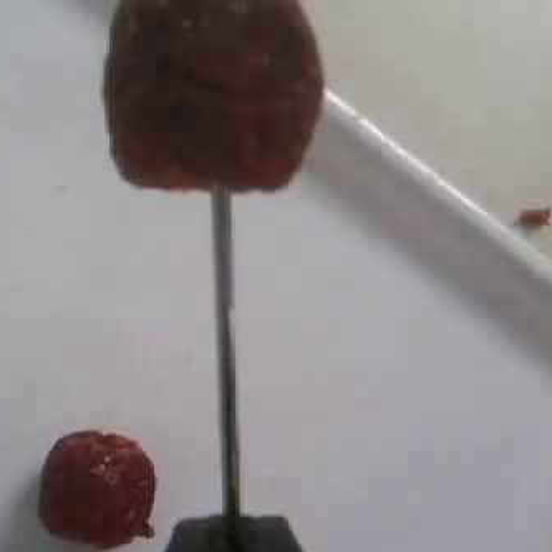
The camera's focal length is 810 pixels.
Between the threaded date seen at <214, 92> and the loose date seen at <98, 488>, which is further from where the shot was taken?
the loose date

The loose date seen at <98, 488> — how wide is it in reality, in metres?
0.025 metres

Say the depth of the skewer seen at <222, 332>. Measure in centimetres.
20.8 centimetres

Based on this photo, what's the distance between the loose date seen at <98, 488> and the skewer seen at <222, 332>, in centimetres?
5.5 centimetres

